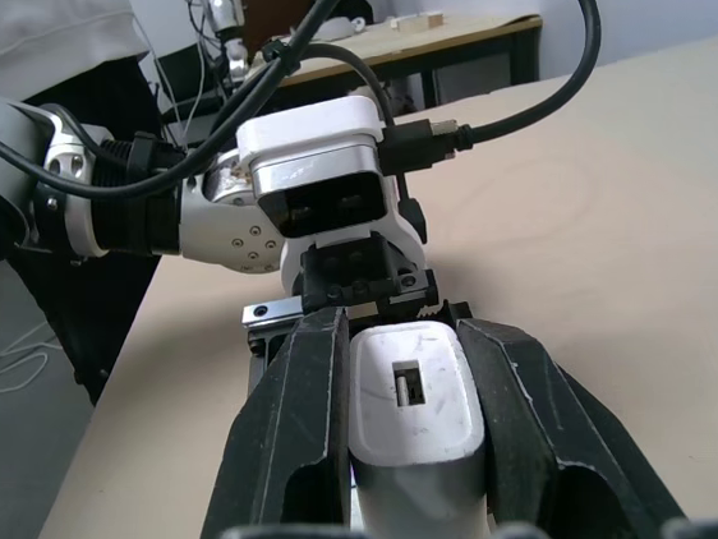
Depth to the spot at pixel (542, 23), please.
113.2 cm

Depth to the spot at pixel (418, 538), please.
8.2 cm

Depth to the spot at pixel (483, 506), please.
8.1 cm

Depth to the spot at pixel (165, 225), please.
25.8 cm

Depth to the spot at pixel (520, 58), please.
119.9 cm

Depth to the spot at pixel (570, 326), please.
24.6 cm

